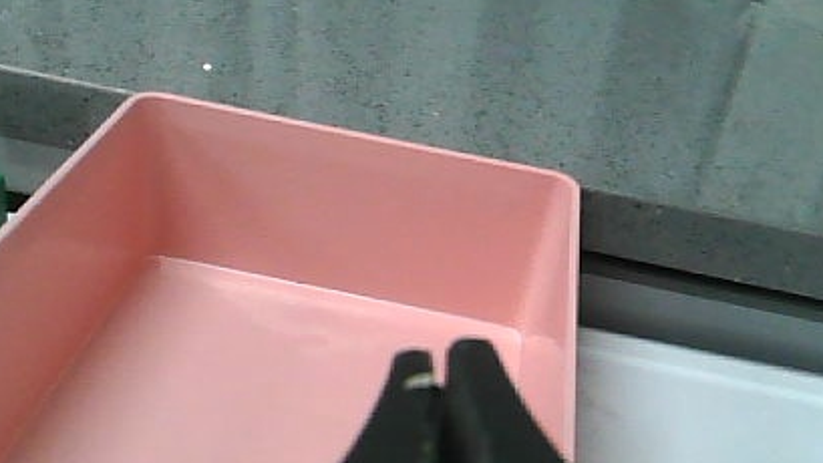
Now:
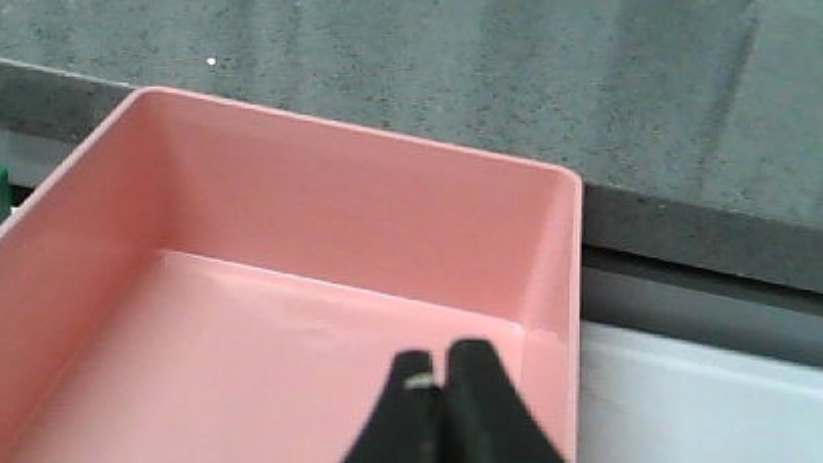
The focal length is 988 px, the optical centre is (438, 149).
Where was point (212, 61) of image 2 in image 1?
[208, 67]
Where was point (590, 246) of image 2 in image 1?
[588, 252]
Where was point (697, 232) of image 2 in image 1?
[694, 237]
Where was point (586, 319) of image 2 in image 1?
[583, 324]
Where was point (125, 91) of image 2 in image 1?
[122, 97]
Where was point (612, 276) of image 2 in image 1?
[609, 282]
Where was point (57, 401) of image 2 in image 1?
[52, 408]
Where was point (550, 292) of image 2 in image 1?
[547, 298]
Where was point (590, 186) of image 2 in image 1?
[587, 191]
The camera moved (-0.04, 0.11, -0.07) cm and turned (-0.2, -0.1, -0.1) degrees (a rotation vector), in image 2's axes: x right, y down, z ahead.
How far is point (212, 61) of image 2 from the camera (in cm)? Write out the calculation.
In image 1: (208, 67)
Lens distortion: small
With the camera's turn undone = (208, 67) rotated by (0.2, 0.1, 0.1) degrees = (210, 63)
Shift in x = 210 − 212 = -2 px, too small to triangulate
Estimated depth ≈ 58.6 cm
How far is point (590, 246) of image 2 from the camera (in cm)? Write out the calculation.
In image 1: (588, 252)
Lens distortion: small
With the camera's turn undone = (588, 252) rotated by (0.2, 0.1, 0.1) degrees = (590, 249)
Shift in y = 249 − 246 = 3 px, too small to triangulate
Estimated depth ≈ 56.1 cm
